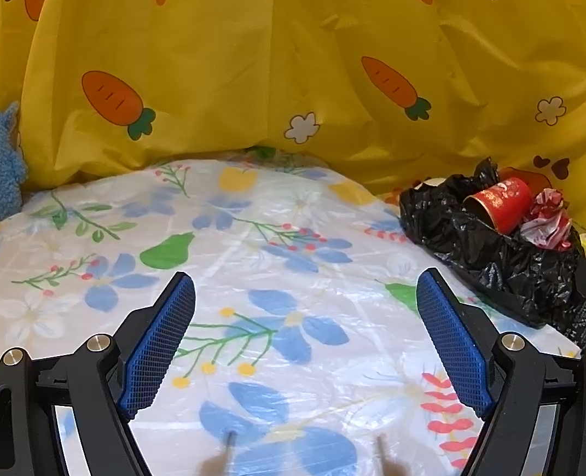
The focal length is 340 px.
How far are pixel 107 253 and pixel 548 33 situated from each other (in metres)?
0.740

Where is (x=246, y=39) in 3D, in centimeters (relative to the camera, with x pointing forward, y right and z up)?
(44.4, -7.5, 30.2)

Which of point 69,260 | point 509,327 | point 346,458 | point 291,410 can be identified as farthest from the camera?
point 69,260

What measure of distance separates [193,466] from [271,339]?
0.129 meters

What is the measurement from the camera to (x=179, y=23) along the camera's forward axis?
0.434 m

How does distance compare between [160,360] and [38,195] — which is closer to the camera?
[160,360]

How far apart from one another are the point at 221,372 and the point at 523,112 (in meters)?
0.624

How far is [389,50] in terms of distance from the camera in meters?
0.526

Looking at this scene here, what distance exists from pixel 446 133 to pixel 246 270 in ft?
1.615

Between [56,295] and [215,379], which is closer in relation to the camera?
[215,379]

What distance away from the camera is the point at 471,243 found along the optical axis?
35.1 centimetres

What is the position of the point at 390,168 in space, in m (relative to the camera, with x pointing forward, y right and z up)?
(0.722, 0.222, 0.155)

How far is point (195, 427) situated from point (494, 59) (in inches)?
26.04

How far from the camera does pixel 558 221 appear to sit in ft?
1.074

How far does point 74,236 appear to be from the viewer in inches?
15.16

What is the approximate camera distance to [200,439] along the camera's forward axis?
0.182 meters

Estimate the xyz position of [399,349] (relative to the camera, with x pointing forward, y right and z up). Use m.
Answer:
(0.261, 0.088, -0.096)

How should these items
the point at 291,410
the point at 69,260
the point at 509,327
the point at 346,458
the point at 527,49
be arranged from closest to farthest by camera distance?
the point at 346,458
the point at 291,410
the point at 509,327
the point at 69,260
the point at 527,49

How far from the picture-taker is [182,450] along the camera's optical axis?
17.3 cm

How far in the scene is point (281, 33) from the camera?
0.452 meters

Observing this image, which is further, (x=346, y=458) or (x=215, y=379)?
(x=215, y=379)

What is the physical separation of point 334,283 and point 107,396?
294 millimetres

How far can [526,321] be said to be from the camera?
0.266 m
